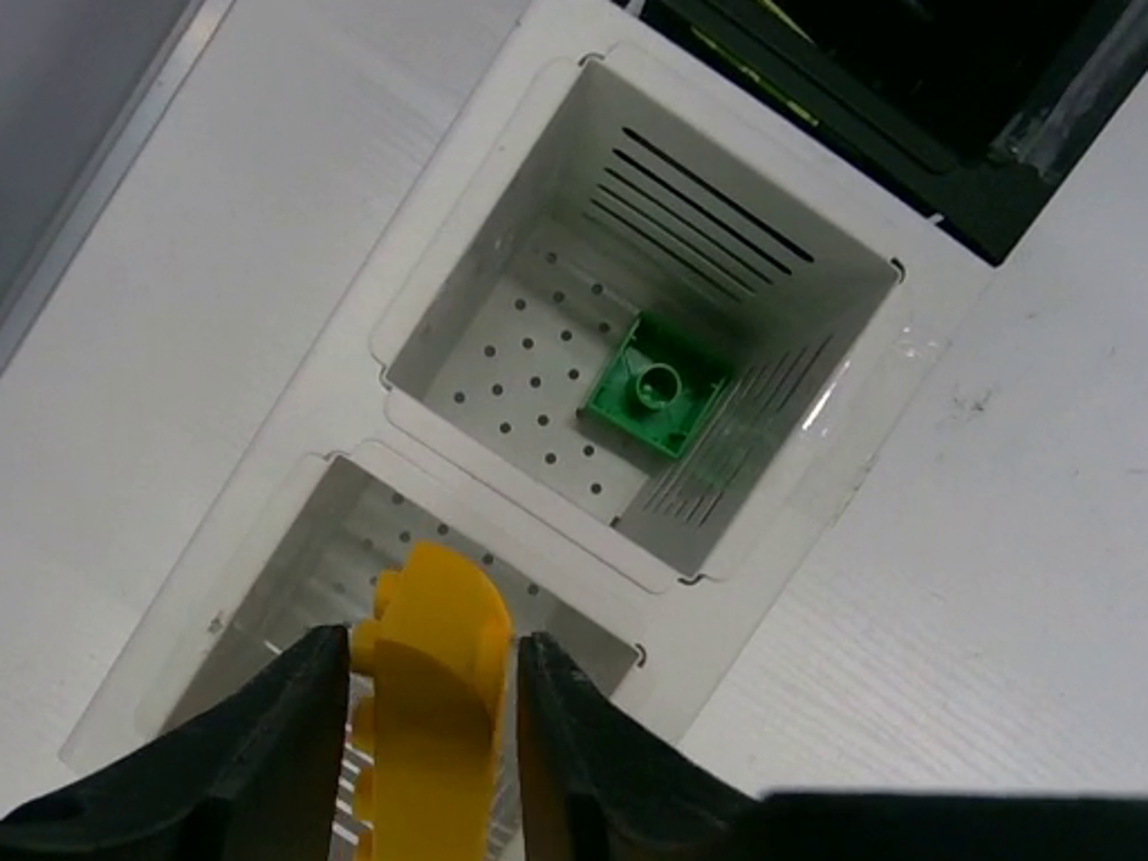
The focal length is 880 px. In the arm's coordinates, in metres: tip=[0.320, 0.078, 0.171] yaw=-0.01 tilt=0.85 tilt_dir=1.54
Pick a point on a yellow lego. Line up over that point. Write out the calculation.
Yellow lego: pixel (436, 761)
Where the gripper would land: (426, 647)
Offset right in the picture ≈ 0.001 m
Offset up in the picture ≈ -0.015 m
Picture right, in the arm's axes = (cos(yaw), sin(yaw)) = (cos(-0.01), sin(-0.01)) = (1.000, -0.010)
Picture up, in the arm's axes = (-sin(yaw), cos(yaw)) = (0.010, 1.000)
Move = offset right * picture right + offset up * picture up = 0.001 * (1.000, -0.010) + (-0.015) * (0.010, 1.000) = (0.001, -0.015) m
Target = tip + move = (0.320, 0.078) + (0.001, -0.015) = (0.321, 0.063) m
Length of the move = sqrt(0.001^2 + (-0.015)^2) = 0.015 m
Lined up to begin with (within 0.02 m)? 0.015 < 0.02, so yes
